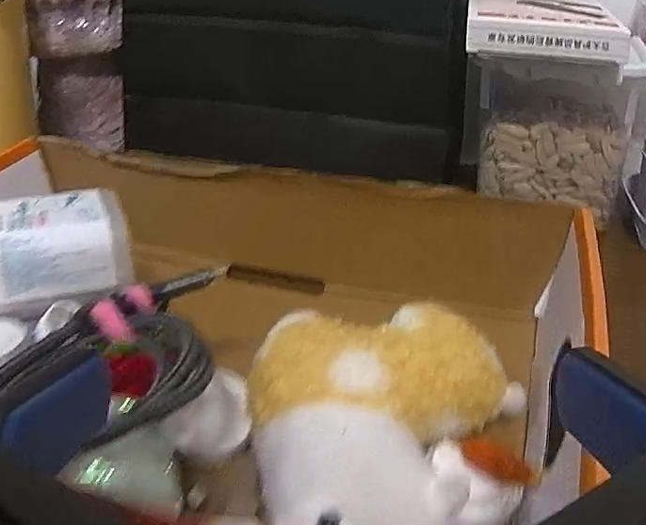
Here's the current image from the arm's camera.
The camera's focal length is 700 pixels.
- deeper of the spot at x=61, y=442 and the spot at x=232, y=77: the spot at x=232, y=77
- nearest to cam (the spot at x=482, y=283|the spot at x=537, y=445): the spot at x=537, y=445
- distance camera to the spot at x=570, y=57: 38 cm
